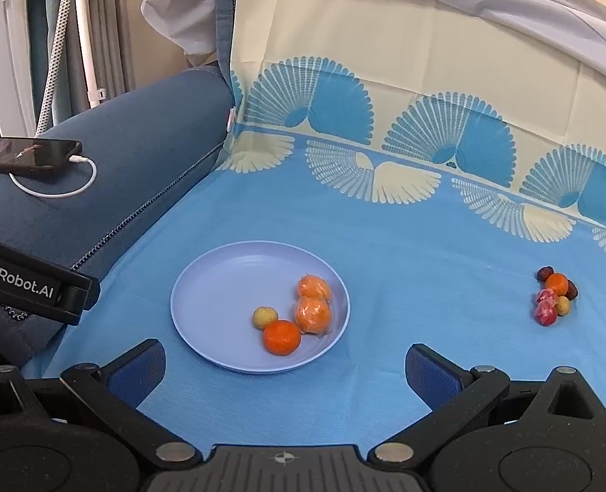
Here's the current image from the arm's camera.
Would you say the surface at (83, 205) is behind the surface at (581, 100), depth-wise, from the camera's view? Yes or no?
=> No
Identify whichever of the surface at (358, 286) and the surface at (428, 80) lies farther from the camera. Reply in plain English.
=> The surface at (428, 80) is further away.
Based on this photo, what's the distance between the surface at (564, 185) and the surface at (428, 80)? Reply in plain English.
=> roughly 0.360 m
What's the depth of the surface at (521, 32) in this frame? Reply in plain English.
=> It's about 0.533 m away.
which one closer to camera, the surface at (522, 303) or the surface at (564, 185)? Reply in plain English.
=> The surface at (522, 303) is the nearer one.
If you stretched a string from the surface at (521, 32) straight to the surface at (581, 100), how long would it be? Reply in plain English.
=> My estimate is 0.183 m.
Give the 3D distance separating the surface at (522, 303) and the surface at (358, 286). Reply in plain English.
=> About 0.240 m, straight-line.
